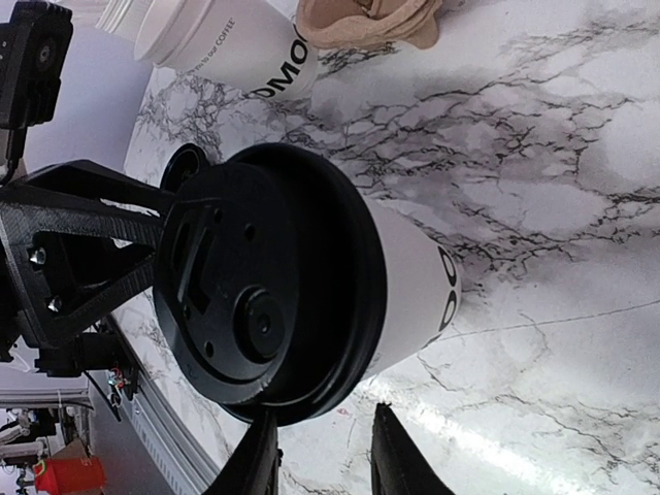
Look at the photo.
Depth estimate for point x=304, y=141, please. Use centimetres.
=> 26.1 cm or so.
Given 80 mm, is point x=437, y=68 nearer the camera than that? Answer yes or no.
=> no
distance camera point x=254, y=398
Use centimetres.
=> 8.5 cm from the camera.
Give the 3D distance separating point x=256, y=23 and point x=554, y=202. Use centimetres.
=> 21.2 cm
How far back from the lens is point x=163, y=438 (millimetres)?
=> 376 mm, roughly.
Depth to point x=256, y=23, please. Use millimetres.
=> Estimated at 207 mm.
